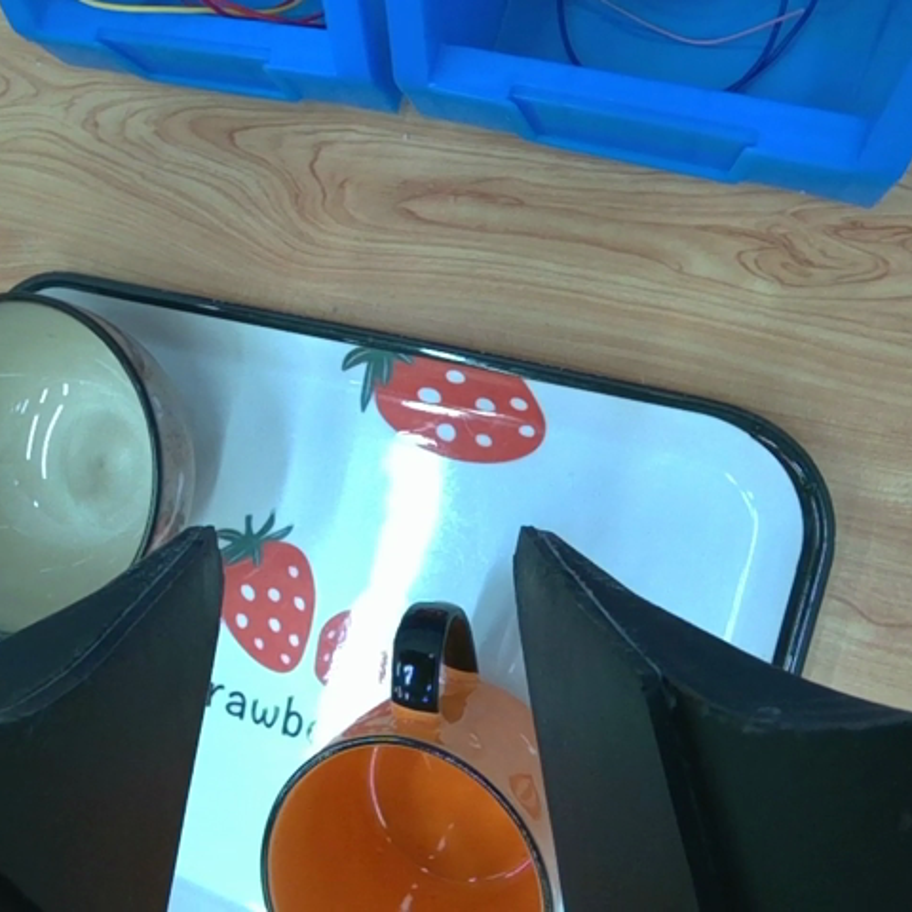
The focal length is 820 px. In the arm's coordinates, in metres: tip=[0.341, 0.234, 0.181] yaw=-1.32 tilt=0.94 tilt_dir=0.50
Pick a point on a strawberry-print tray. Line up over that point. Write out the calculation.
Strawberry-print tray: at (392, 447)
Spot straight below the gripper: (514, 504)
Offset right in the image ≈ -0.047 m
Offset up in the image ≈ 0.022 m
Image right, in the arm's axes = (cos(yaw), sin(yaw)) = (cos(-1.32), sin(-1.32)) = (0.248, -0.969)
Image up, in the arm's axes = (-sin(yaw), cos(yaw)) = (0.969, 0.248)
Move = offset right × image right + offset up × image up = -0.047 × (0.248, -0.969) + 0.022 × (0.969, 0.248) = (0.010, 0.051) m
Goal = tip + move = (0.341, 0.234) + (0.010, 0.051) = (0.351, 0.285) m
Distance to move = √(0.010² + 0.051²) = 0.052 m
Lined up already (within 0.02 m)? 0.052 ≥ 0.02, so no
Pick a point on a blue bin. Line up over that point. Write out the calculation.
Blue bin: at (819, 132)
Spot straight below the gripper: (514, 504)
Offset right in the image ≈ 0.095 m
Offset up in the image ≈ 0.107 m
Image right, in the arm's axes = (cos(yaw), sin(yaw)) = (cos(-1.32), sin(-1.32)) = (0.248, -0.969)
Image up, in the arm's axes = (-sin(yaw), cos(yaw)) = (0.969, 0.248)
Move = offset right × image right + offset up × image up = 0.095 × (0.248, -0.969) + 0.107 × (0.969, 0.248) = (0.127, -0.066) m
Goal = tip + move = (0.341, 0.234) + (0.127, -0.066) = (0.468, 0.168) m
Distance to move = √(0.127² + (-0.066)²) = 0.143 m
Lined up already (within 0.02 m)? 0.143 ≥ 0.02, so no
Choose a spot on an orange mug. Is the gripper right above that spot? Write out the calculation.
Orange mug: at (409, 827)
Spot straight below the gripper: (514, 504)
Offset right in the image ≈ -0.037 m
Offset up in the image ≈ -0.121 m
Image right, in the arm's axes = (cos(yaw), sin(yaw)) = (cos(-1.32), sin(-1.32)) = (0.248, -0.969)
Image up, in the arm's axes = (-sin(yaw), cos(yaw)) = (0.969, 0.248)
Move = offset right × image right + offset up × image up = -0.037 × (0.248, -0.969) + (-0.121) × (0.969, 0.248) = (-0.126, 0.006) m
Goal = tip + move = (0.341, 0.234) + (-0.126, 0.006) = (0.215, 0.240) m
Distance to move = √((-0.126)² + 0.006²) = 0.126 m
Lined up (within 0.02 m)? 0.126 ≥ 0.02, so no
